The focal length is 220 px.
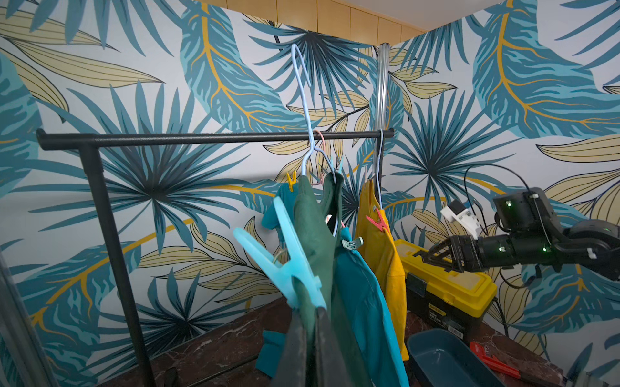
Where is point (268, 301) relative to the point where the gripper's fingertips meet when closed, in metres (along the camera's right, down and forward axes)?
(-0.165, 0.362, 0.783)

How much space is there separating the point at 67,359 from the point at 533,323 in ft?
4.369

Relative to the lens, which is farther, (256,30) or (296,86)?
(296,86)

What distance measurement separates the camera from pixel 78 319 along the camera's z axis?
0.564 m

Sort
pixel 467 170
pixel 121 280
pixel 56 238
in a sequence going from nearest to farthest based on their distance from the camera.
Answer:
pixel 121 280 < pixel 56 238 < pixel 467 170

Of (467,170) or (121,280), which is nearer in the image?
(121,280)

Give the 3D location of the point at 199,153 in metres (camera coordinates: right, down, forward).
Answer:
(-0.330, -0.111, 0.651)

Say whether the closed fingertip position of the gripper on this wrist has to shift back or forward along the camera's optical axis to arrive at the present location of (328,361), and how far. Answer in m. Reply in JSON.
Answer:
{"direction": "back", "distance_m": 0.030}

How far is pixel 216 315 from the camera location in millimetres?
771

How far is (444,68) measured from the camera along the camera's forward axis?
76.2 centimetres

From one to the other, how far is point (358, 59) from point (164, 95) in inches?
29.00

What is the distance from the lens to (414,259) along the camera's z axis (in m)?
0.800

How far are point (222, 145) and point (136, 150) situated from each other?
0.219 metres

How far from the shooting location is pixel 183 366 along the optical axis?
24.93 inches

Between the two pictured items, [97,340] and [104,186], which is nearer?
[104,186]

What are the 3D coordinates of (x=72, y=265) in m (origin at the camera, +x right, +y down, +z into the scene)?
(-0.589, 0.169, 0.538)

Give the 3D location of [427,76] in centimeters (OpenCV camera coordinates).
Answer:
(44.3, -41.1, 81.7)

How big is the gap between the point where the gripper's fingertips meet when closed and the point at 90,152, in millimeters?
358

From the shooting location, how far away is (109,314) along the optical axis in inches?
23.57

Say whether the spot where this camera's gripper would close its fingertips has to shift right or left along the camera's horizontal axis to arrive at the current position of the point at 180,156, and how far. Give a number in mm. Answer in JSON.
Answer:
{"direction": "left", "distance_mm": 372}

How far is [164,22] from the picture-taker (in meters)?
0.547

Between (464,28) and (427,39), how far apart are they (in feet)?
0.414

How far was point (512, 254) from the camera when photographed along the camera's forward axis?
0.404 metres

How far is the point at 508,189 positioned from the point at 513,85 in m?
0.283

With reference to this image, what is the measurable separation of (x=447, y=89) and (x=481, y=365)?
79.0 centimetres

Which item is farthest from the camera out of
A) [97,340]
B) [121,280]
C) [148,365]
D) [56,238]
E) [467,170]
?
[467,170]

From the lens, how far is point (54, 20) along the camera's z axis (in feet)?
1.469
